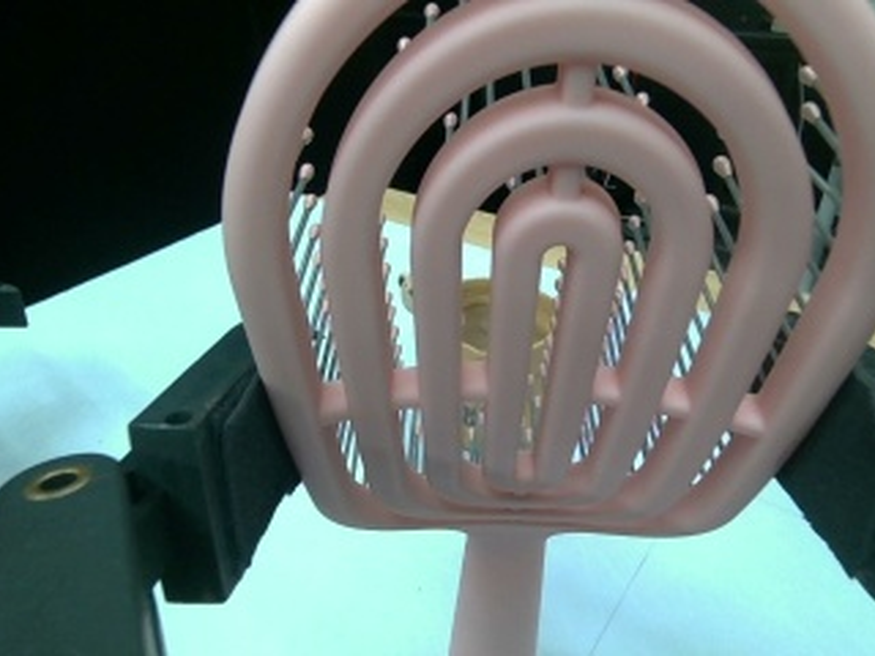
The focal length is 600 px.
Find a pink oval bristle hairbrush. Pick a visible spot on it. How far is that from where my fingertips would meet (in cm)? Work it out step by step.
Where the fingertips would meet: at (527, 362), depth ≈ 11.2 cm
Pink oval bristle hairbrush: at (373, 414), depth ≈ 8.0 cm
Forward = object depth - fingertip depth = 8.0 - 11.2 = -3.2 cm
Right of the fingertips ≈ -2.3 cm
Down from the fingertips ≈ 0.5 cm
Total distance = √(forward² + right² + down²) = √((-3.2)² + (-2.3)² + 0.5²) = 4.0 cm
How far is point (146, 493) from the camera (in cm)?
6.7
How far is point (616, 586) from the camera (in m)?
0.26
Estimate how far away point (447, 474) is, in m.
0.09
